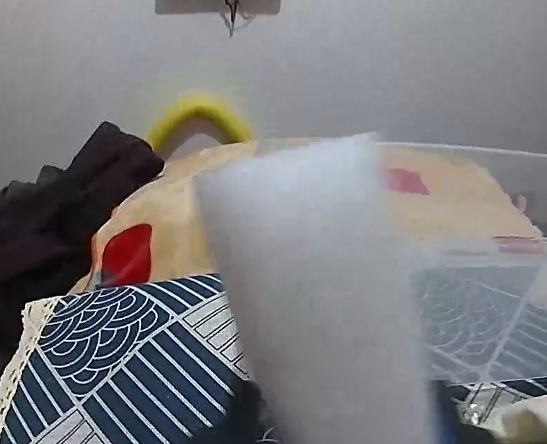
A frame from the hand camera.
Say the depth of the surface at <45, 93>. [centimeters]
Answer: 134 centimetres
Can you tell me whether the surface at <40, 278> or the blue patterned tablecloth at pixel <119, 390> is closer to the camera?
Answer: The blue patterned tablecloth at pixel <119, 390>
